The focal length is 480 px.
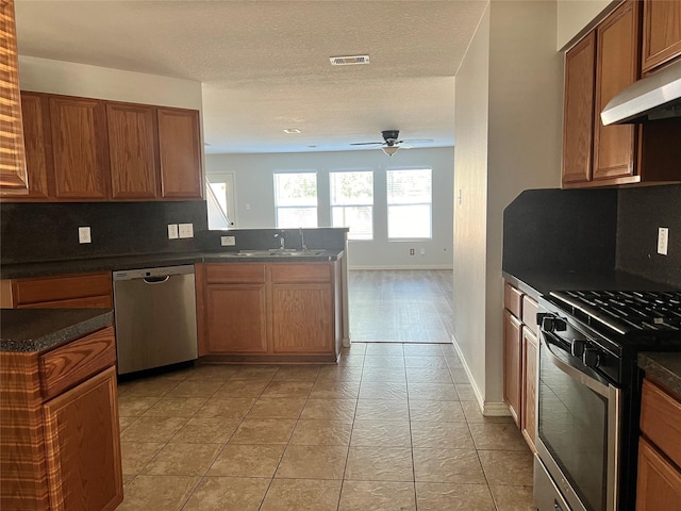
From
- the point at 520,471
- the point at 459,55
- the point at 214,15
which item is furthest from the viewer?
the point at 459,55

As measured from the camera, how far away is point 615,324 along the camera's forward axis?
4.63 ft

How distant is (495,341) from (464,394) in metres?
0.56

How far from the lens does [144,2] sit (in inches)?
100

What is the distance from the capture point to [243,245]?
4.39m

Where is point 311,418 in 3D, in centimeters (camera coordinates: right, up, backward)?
(-18, -98, -286)

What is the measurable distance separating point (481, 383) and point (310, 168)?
6.98 meters

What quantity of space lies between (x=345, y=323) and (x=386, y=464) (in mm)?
2070

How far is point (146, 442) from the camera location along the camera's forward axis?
8.58 ft

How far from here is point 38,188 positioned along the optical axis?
332cm

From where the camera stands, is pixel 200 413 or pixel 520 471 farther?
pixel 200 413

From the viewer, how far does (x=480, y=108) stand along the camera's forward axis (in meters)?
2.90

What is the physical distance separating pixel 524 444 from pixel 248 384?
1896mm

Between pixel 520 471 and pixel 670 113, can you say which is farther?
pixel 520 471

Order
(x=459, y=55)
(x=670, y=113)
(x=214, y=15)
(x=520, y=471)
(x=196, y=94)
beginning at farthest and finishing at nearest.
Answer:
(x=196, y=94)
(x=459, y=55)
(x=214, y=15)
(x=520, y=471)
(x=670, y=113)

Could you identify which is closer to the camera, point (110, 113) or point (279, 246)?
point (110, 113)

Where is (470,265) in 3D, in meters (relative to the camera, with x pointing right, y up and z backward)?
(0.91, -0.07, -3.31)

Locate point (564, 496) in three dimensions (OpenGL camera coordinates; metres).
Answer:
(0.79, -0.85, -1.67)

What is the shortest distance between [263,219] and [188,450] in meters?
7.21

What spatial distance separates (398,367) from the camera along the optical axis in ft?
12.2

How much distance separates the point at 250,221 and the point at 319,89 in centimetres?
543

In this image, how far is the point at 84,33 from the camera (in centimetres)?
299

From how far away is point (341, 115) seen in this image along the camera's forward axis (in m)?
5.66
